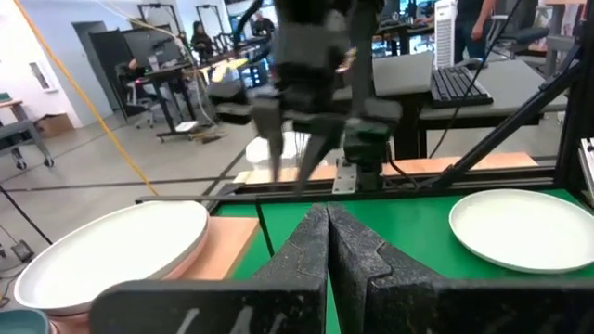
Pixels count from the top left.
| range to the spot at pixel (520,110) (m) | 0.522 |
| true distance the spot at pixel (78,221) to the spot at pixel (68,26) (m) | 4.179 |
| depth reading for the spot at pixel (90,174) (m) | 3.504 |
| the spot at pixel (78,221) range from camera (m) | 2.569 |
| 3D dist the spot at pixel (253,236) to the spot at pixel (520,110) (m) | 0.503 |
